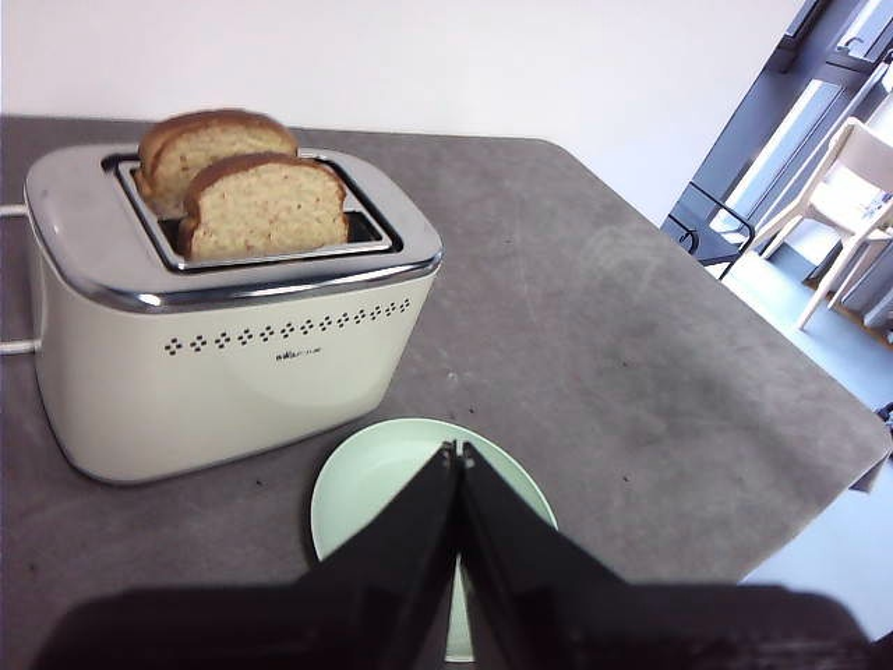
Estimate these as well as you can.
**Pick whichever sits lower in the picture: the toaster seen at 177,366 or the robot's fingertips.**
The robot's fingertips.

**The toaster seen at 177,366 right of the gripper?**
No.

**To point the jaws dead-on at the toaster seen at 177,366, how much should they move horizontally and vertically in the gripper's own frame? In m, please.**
left: 0.161 / down: 0.073

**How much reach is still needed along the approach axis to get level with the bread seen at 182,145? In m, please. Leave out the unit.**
0.289

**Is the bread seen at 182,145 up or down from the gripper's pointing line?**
up

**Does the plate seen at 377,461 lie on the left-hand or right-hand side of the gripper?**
left

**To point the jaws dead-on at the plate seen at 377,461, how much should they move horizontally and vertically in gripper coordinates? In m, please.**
left: 0.065 / down: 0.206

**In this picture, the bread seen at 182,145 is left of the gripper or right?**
left

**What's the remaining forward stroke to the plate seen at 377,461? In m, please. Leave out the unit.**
0.335

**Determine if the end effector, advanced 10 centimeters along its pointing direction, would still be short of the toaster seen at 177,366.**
Yes.

